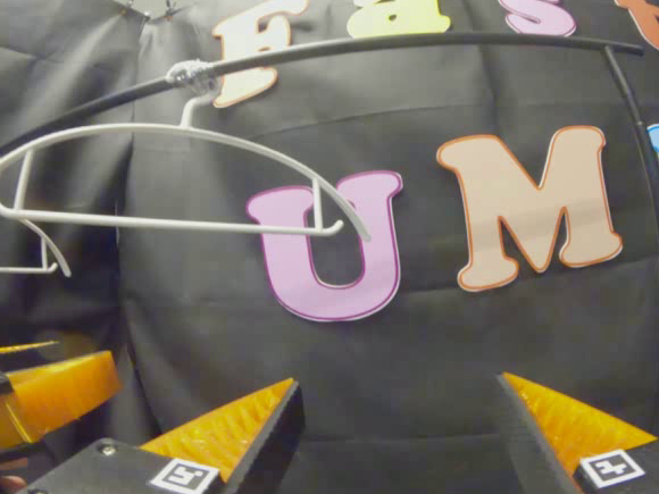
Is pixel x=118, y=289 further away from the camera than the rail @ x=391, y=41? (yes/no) yes
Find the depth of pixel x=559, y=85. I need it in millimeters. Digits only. 569
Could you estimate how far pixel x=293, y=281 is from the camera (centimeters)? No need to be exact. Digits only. 66
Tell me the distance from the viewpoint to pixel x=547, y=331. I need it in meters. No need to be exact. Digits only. 0.54
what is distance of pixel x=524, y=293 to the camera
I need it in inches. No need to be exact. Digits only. 22
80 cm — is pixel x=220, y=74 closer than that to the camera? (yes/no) yes
